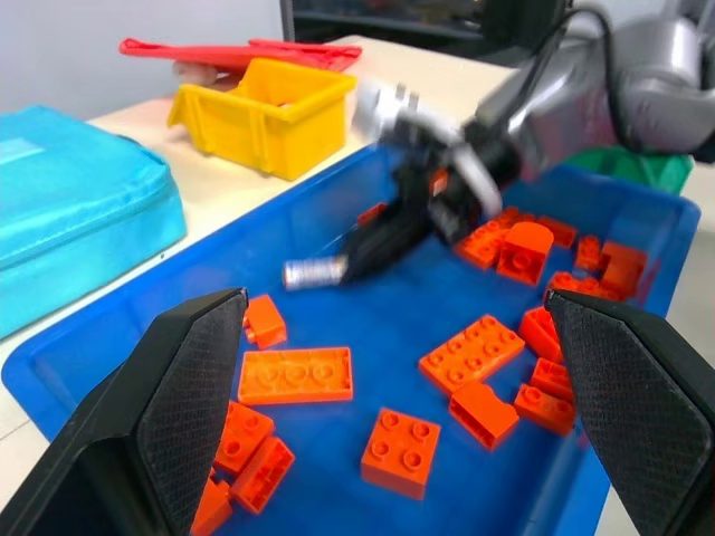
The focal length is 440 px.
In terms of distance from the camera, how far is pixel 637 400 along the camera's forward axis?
0.226 ft

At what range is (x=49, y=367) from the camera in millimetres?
202

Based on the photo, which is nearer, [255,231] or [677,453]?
[677,453]

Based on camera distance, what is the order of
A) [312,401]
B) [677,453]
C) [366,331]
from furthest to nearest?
[366,331], [312,401], [677,453]

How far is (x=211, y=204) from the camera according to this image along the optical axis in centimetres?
40.7

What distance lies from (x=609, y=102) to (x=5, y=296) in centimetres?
37.0

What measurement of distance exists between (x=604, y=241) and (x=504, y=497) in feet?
0.725

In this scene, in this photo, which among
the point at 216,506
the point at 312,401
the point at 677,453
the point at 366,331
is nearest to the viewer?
the point at 677,453

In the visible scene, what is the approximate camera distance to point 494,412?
21.8 cm

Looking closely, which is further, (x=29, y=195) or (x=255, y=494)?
(x=29, y=195)

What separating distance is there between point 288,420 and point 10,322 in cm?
19.1

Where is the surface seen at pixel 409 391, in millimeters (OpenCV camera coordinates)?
(30, 68, 244)

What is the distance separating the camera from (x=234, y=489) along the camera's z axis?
192mm

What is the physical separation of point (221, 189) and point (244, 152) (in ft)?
0.157

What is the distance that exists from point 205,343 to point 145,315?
183 mm

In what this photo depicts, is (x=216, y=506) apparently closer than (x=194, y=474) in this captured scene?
No

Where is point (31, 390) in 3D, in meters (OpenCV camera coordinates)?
(-0.136, 0.050, 0.181)

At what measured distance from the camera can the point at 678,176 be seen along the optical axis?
37.0 centimetres

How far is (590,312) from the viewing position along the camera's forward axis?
0.283ft

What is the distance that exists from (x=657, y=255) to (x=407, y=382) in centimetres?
19.4

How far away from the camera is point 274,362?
24.7 centimetres

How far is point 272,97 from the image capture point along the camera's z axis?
1.700ft

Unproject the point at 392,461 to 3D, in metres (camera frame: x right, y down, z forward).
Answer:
(0.017, 0.087, 0.198)
